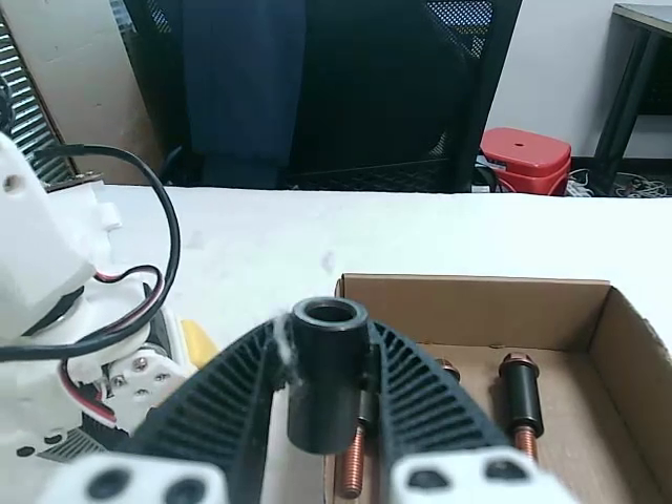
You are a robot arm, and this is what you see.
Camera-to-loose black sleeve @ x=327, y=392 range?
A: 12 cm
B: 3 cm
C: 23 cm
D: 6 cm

A: 12 cm

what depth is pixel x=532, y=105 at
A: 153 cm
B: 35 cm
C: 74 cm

A: 153 cm

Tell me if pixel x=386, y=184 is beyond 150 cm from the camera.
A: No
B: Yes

A: No

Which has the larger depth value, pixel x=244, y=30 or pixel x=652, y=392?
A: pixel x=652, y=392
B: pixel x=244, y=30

B: pixel x=244, y=30

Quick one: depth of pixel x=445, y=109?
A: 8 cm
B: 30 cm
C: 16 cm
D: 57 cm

D: 57 cm

